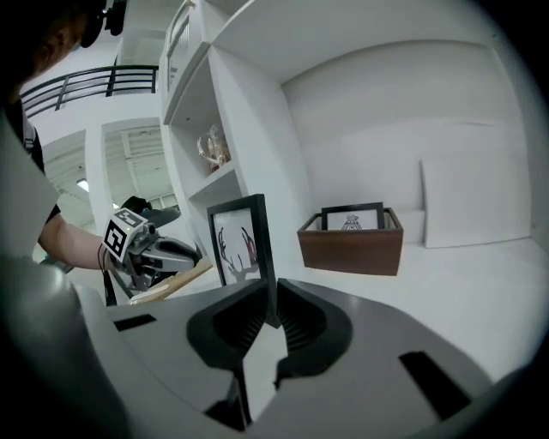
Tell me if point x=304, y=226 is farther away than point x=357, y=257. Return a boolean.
True

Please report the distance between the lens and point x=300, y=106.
29.9cm

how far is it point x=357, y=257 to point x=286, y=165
23.3cm

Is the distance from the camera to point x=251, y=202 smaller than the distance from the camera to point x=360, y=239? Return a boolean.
True

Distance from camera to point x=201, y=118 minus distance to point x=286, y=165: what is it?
5.6cm

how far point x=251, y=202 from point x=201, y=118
39.8cm

